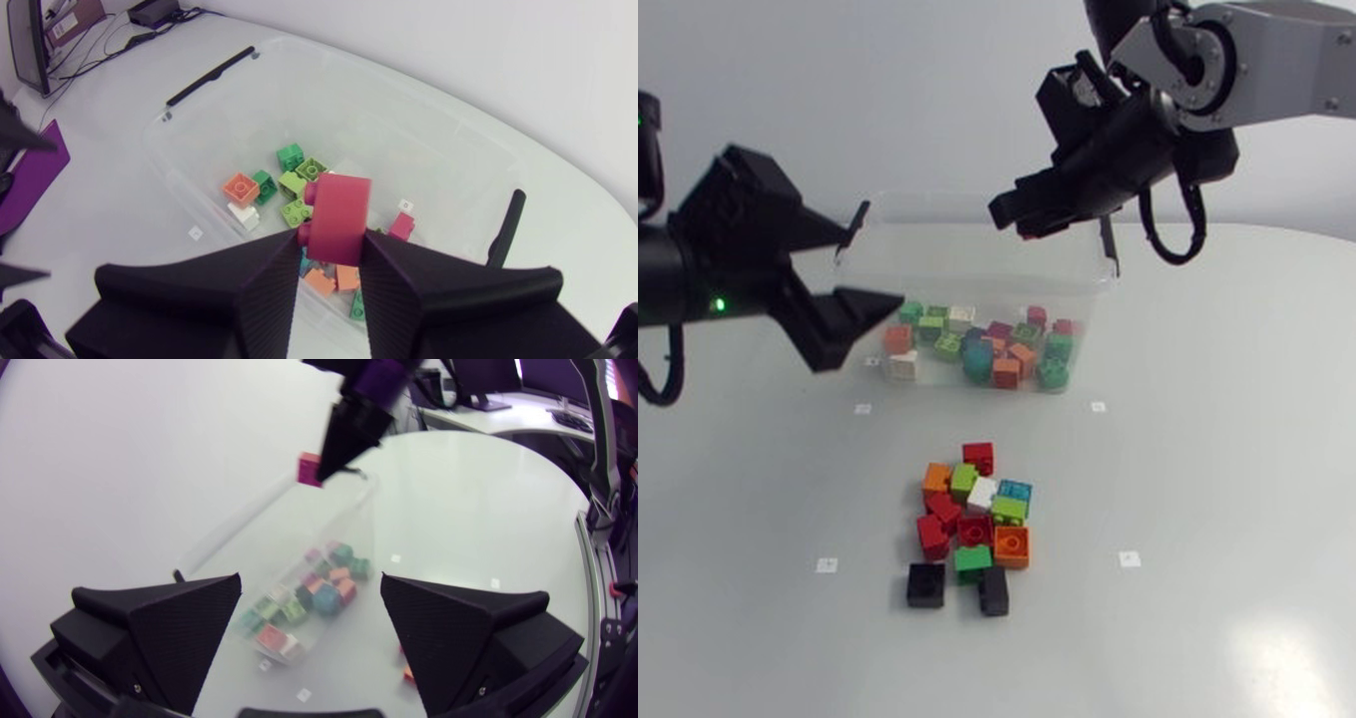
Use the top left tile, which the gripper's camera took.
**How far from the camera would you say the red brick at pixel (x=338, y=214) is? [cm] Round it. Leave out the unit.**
9

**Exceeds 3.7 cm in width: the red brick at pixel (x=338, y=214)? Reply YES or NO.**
NO.

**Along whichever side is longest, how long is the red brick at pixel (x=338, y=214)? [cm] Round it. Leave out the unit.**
3

